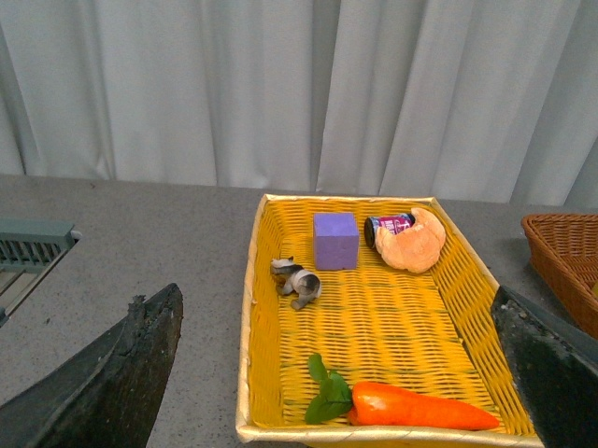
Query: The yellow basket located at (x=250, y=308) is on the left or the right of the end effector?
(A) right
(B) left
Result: (B)
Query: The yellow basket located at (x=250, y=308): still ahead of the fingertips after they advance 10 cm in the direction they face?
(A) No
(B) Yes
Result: (B)
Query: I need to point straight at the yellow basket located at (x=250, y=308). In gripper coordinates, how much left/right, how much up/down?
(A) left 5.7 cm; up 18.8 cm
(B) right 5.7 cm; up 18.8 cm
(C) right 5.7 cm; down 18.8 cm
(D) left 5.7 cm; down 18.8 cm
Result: (D)
